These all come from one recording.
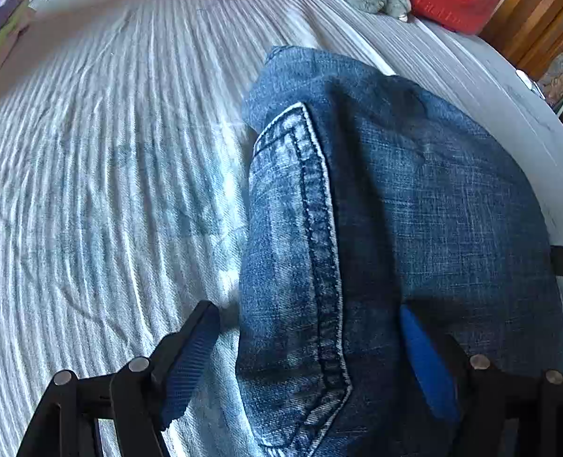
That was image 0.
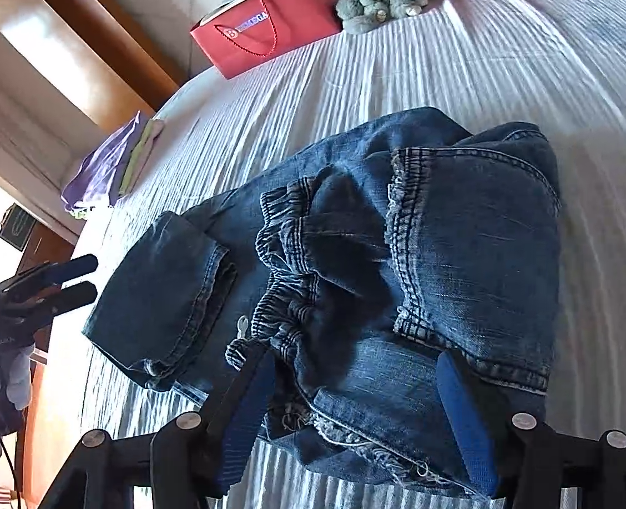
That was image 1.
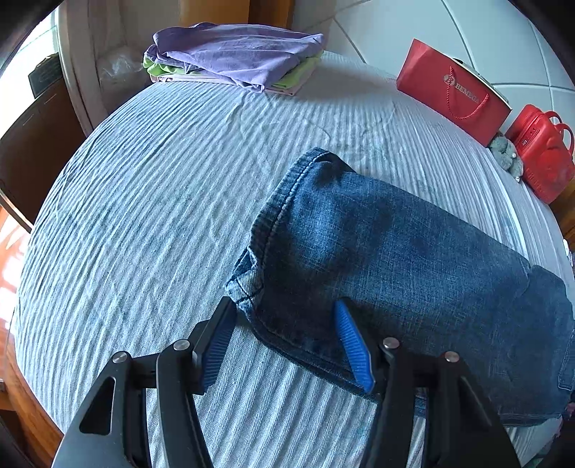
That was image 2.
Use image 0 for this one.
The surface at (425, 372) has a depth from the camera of seventy-seven millimetres.
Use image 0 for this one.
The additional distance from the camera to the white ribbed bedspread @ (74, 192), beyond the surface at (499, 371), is seventy-three millimetres.
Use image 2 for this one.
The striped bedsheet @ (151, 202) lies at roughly one hundred forty-nine millimetres from the camera.
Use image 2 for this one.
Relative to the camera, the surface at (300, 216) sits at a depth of one hundred thirty-eight millimetres.
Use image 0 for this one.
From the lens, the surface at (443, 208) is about one hundred eighteen millimetres away.
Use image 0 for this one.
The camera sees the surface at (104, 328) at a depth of one hundred seven millimetres.
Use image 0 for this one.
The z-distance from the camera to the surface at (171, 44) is two hundred three millimetres.
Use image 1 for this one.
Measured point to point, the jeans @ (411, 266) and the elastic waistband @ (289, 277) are seventy-eight millimetres apart.
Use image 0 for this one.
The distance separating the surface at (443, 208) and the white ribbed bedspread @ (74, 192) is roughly one hundred eighty-nine millimetres.
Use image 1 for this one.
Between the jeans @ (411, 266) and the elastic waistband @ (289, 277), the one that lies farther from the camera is the elastic waistband.
